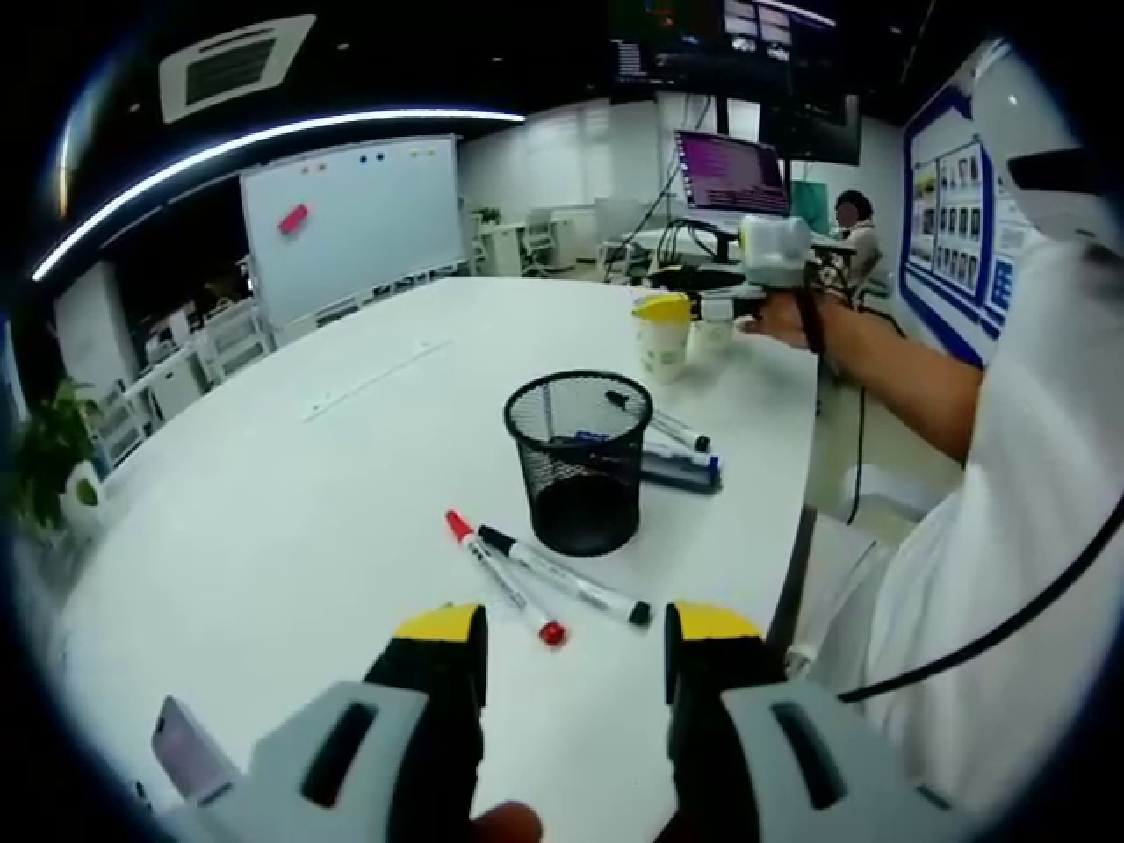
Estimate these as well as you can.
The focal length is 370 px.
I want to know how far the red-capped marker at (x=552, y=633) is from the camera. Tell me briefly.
18.9 centimeters.
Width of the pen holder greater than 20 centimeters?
no
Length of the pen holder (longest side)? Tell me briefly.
About 12.8 centimeters, I think.
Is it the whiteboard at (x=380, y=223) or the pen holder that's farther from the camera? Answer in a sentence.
The whiteboard is deeper.
